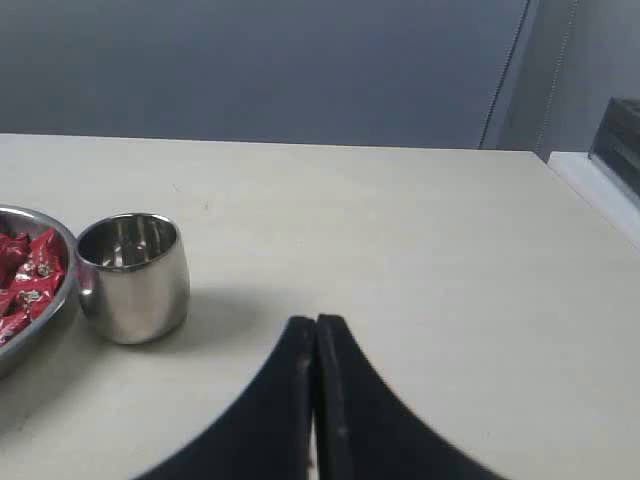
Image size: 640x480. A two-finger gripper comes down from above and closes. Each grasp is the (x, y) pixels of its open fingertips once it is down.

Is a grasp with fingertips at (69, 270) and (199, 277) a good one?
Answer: Yes

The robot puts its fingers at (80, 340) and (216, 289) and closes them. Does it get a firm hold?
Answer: No

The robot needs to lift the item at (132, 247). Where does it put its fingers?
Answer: [[61, 286], [197, 260]]

